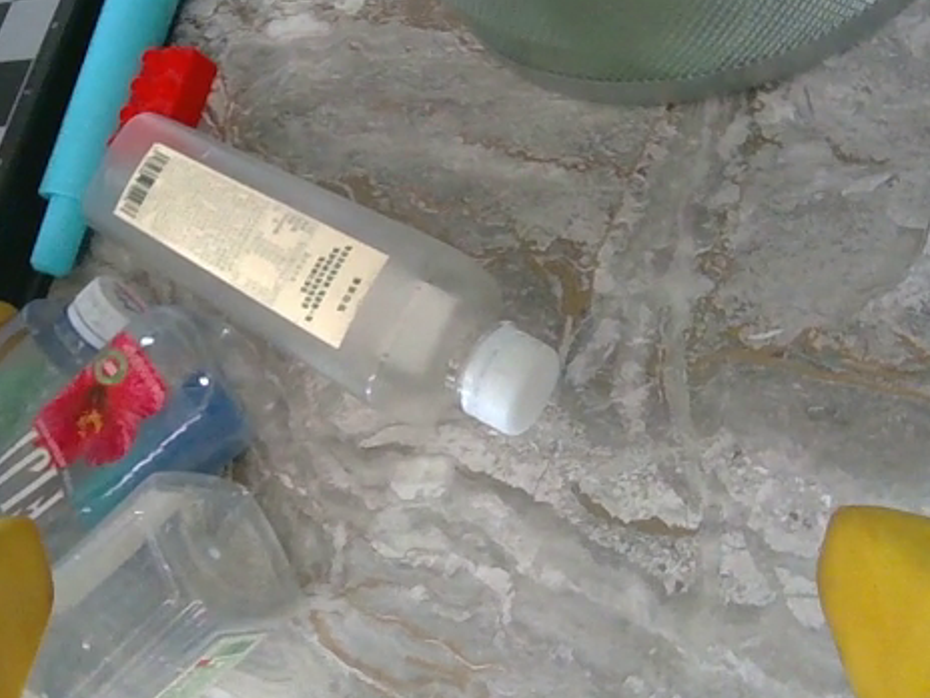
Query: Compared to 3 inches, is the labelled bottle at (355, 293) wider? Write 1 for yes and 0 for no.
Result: 0
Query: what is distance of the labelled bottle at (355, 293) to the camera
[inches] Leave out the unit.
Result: 9.6
